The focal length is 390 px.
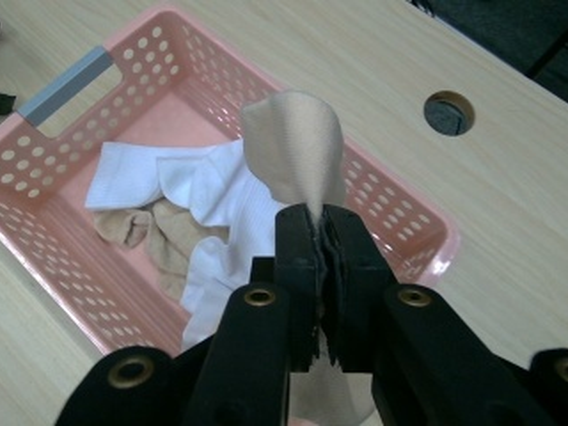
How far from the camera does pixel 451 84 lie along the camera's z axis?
38.1 cm

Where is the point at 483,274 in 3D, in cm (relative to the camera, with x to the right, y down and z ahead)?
(16.9, 5.2, 32.8)

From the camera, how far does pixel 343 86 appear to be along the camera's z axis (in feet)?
1.247

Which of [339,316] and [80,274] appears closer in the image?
[339,316]

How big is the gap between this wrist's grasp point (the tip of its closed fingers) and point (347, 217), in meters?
0.013

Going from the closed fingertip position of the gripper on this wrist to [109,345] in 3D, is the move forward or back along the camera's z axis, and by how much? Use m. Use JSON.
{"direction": "forward", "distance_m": 0.124}

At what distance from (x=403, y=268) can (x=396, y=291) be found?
0.239 meters

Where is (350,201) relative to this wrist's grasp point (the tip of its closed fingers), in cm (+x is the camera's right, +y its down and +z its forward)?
(4.9, -1.6, 21.9)

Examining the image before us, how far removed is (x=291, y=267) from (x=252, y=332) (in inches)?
0.78

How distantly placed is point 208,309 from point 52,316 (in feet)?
0.452

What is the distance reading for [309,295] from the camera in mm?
80

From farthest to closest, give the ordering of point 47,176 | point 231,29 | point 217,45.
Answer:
point 231,29, point 47,176, point 217,45

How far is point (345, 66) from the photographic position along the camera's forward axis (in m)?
0.386

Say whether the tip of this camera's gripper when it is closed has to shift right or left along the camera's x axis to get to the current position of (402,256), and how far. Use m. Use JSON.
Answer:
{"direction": "right", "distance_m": 0.091}

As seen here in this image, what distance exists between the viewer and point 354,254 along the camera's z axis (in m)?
0.082

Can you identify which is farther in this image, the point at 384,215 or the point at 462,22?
the point at 462,22

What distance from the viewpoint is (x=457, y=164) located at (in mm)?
357

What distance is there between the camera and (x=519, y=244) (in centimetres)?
33.5

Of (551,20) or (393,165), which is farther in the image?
(551,20)

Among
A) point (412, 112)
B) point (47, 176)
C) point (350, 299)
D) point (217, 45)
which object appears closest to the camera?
point (350, 299)

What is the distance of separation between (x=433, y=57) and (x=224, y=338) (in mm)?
406

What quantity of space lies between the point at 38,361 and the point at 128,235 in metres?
0.122

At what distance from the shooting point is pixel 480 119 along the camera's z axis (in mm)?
370

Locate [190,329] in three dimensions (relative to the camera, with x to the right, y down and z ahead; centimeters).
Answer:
(-7.1, 8.8, 29.2)

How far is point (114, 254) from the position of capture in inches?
12.96

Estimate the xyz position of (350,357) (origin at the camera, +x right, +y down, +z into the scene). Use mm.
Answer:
(14, 30, 80)

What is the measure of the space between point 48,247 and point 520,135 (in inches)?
16.64
